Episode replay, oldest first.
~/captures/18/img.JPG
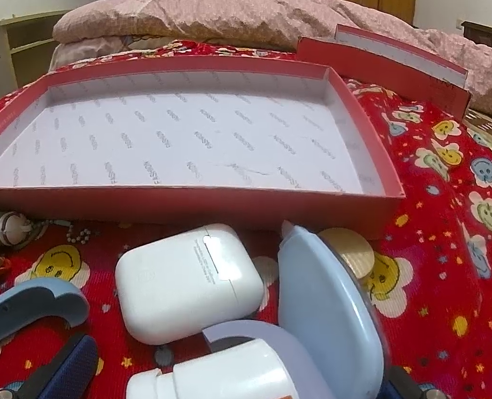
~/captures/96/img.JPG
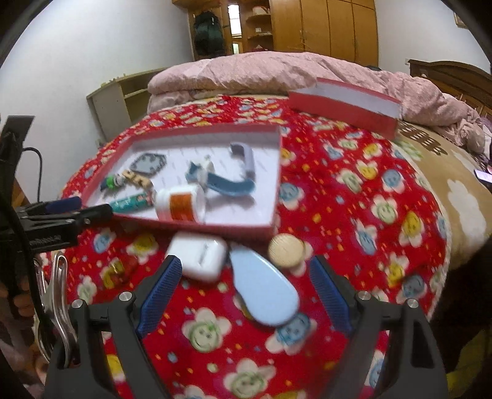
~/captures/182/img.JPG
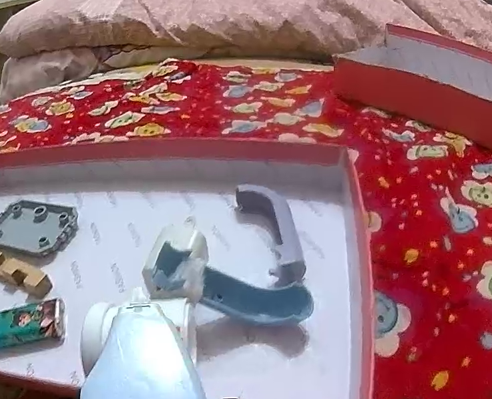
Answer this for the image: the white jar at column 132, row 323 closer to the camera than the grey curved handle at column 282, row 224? Yes
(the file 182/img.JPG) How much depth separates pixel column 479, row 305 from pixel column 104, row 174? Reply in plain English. 10.5 cm, approximately.
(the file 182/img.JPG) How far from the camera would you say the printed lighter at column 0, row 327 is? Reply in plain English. Depth: 18.0 cm.
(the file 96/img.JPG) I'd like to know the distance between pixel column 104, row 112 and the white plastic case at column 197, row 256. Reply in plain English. About 164.5 cm apart.
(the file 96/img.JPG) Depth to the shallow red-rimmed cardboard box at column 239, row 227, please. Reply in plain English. Approximately 15.8 cm.
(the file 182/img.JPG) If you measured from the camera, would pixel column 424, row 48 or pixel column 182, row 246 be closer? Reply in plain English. Pixel column 182, row 246 is closer.
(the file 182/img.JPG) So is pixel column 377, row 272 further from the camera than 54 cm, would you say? No
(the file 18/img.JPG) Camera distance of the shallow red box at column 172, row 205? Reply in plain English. Roughly 12.5 cm from the viewpoint.
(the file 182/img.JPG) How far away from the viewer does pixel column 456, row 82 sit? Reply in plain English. Looks like 49.2 cm.
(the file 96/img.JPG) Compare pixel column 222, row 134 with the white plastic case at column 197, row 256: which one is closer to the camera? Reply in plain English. The nearer one is the white plastic case at column 197, row 256.
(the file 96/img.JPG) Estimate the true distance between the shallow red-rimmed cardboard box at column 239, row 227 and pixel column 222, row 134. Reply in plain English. I get 18.3 cm.
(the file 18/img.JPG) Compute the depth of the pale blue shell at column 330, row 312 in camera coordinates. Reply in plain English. Depth: 8.8 cm.
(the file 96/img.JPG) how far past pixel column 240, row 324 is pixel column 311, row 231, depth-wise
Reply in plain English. Looks like 4.5 cm.
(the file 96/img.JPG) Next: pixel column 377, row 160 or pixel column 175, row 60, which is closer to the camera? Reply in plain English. Pixel column 377, row 160, by the look of it.
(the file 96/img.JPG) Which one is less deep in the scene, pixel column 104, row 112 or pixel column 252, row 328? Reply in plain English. Pixel column 252, row 328 is nearer.
